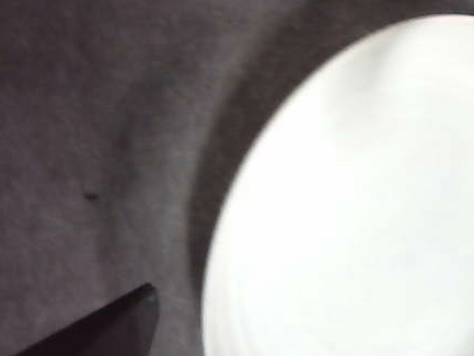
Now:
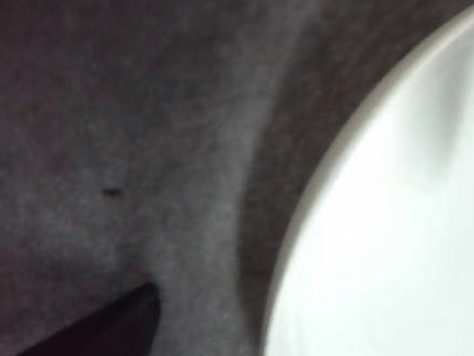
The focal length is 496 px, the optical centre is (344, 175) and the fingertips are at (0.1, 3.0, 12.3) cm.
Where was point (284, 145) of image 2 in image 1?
[219, 162]
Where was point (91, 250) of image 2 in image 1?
[76, 241]
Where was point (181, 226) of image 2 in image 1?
[142, 224]
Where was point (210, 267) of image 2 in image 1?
[167, 258]
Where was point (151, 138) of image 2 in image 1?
[118, 156]
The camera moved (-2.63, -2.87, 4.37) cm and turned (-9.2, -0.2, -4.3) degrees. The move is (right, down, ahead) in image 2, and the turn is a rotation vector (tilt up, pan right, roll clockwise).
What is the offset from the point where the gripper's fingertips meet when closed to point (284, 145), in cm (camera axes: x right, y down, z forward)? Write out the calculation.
Match in image 1: (219, 162)
Lens distortion: small
With the camera's turn undone = (219, 162) rotated by (9.2, 0.2, 4.3) degrees = (223, 72)
Shift in y = 72 - 145 = -73 px
Pixels from centre = 72 - 175 = -103 px
Depth = (focal length × move down - pixels from centre × move ahead) / shift = (496 × (-2.87) - (-103) × 4.37) / (-73) = (-1423.52 - (-450.11)) / (-73) = -973.41 / (-73) = 13.3 cm
Right of the camera = (x - centre x) × depth / focal length = (284 - 344) × 13.3 / 496 = -1.6 cm
Down from the camera = (y - centre y) × depth / focal length = (145 - 175) × 13.3 / 496 = -0.8 cm
Offset = (right, down, depth) - fingertips = (-1.6, -0.8, 13.3) - (0.1, 3.0, 12.3) = (-1.7, -3.8, 1.0) cm
Between the fingers? no
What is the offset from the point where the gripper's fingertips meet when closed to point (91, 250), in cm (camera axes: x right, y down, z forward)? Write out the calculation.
Match in image 1: (76, 241)
Lens distortion: small
With the camera's turn undone = (76, 241) rotated by (9.2, 0.2, 4.3) degrees = (78, 141)
Shift in y = 141 - 250 = -109 px
Pixels from centre = 141 - 175 = -34 px
Depth = (focal length × move down - pixels from centre × move ahead) / shift = (496 × (-2.87) - (-34) × 4.37) / (-109) = (-1423.52 - (-148.58)) / (-109) = -1274.94 / (-109) = 11.7 cm
Right of the camera = (x - centre x) × depth / focal length = (91 - 344) × 11.7 / 496 = -6.0 cm
Down from the camera = (y - centre y) × depth / focal length = (250 - 175) × 11.7 / 496 = 1.8 cm
Offset = (right, down, depth) - fingertips = (-6.0, 1.8, 11.7) - (0.1, 3.0, 12.3) = (-6.1, -1.2, -0.6) cm
Between the fingers? no
